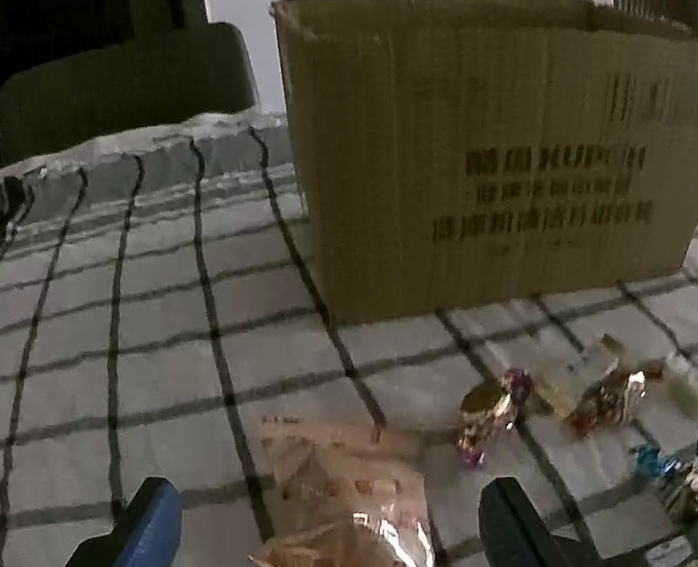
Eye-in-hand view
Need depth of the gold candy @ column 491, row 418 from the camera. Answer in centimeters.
About 21.4 cm from the camera.

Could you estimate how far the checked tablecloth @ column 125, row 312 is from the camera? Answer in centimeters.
That's 31.5 cm.

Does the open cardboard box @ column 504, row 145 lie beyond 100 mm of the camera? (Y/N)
Y

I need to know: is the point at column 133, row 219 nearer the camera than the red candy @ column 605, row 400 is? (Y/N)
N

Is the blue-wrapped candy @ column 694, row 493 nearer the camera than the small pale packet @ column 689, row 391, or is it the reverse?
Pretty sure it's the blue-wrapped candy.

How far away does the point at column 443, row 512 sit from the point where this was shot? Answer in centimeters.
19.5 cm, roughly.

